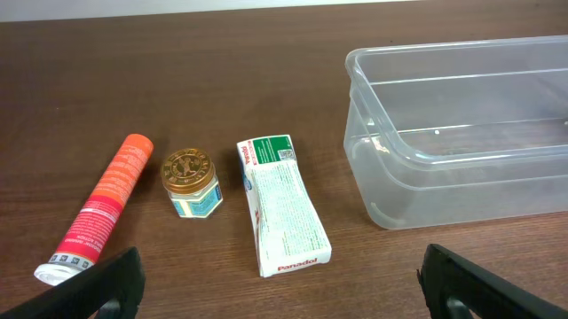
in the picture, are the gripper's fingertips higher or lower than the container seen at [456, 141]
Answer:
lower
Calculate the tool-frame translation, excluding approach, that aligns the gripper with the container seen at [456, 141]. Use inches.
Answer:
7.4 in to the right / 1.8 in down
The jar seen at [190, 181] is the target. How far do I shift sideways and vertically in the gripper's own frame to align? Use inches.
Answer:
2.8 in to the left / 1.5 in down
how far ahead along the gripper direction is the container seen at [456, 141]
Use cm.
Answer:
22.0 cm
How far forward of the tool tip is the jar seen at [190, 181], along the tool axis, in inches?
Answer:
4.6 in
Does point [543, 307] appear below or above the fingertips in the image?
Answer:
below
